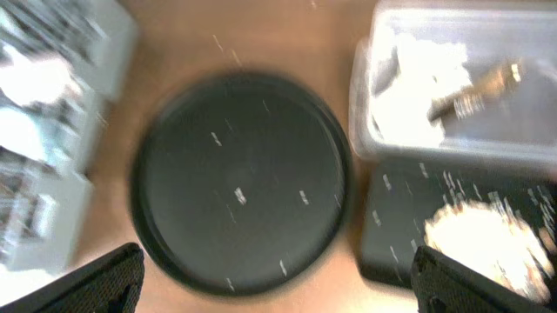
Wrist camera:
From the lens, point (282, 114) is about four hundred seventy millimetres away.
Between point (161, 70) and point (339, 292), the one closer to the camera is point (339, 292).
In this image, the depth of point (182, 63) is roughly five hundred sixteen millimetres.
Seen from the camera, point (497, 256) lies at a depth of three hundred ninety-two millimetres.
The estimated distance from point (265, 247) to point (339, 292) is one hundred twenty-eight millimetres.
